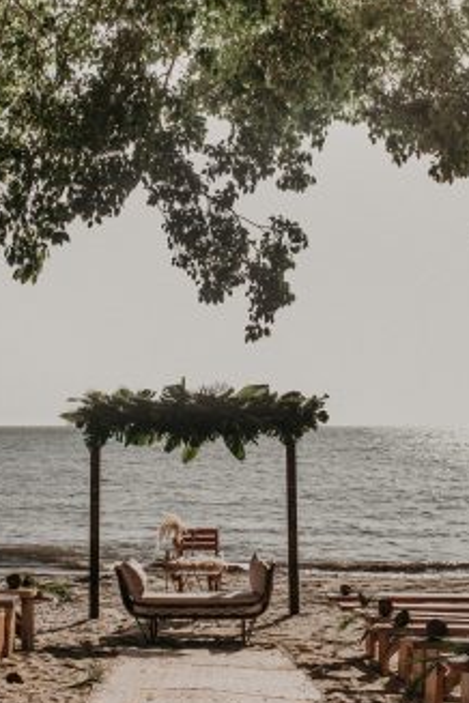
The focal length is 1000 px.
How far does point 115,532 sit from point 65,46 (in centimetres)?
3316

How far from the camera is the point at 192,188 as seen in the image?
12291 mm

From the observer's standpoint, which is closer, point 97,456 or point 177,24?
point 177,24

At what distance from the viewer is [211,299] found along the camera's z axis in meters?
12.5

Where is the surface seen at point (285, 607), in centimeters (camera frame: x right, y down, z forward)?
(75, 382, 1517)

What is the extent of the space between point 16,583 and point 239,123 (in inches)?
237

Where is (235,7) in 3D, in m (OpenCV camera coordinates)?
(0.01, -3.35, 9.66)

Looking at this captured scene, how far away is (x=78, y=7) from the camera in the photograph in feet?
33.9

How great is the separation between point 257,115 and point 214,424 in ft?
14.9

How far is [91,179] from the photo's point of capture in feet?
35.1

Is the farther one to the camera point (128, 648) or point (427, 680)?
point (128, 648)

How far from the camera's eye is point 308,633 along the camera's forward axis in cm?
1246

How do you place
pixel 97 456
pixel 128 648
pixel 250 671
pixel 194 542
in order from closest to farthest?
pixel 250 671 < pixel 128 648 < pixel 97 456 < pixel 194 542

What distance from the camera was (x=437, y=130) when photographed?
11921 mm

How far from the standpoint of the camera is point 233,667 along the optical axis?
383 inches

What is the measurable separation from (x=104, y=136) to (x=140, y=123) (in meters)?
0.45

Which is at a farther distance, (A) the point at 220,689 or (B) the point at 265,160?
(B) the point at 265,160

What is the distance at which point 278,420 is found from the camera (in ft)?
46.0

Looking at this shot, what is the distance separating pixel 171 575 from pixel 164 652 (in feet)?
21.2

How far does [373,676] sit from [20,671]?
3.24 m

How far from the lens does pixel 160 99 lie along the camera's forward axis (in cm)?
1086

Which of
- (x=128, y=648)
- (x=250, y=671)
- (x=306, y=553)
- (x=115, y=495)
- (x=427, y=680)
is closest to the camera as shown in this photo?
(x=427, y=680)

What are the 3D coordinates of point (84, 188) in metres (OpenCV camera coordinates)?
(-1.61, -1.76, 10.66)
